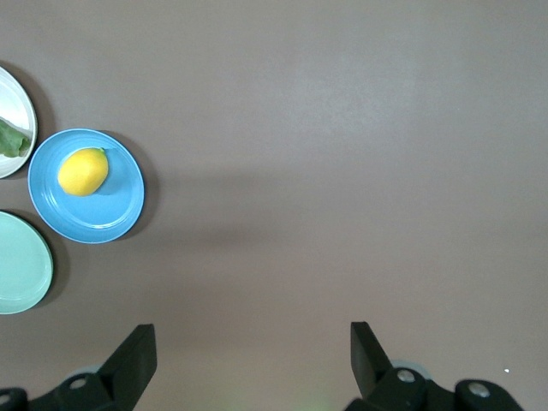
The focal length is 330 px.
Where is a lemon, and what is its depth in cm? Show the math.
Position in the image: (83, 169)
Edges: (83, 149), (83, 196)
Size in the image = 196 - 149 = 47 px
True size ~ 7.5 cm
Depth = focal length * true size / size in the image = 330 * 7.5 / 47 = 52.7 cm
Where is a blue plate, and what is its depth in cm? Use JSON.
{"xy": [111, 214], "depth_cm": 58.6}
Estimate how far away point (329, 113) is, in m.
0.557
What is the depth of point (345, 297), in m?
0.624
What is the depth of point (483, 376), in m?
0.652
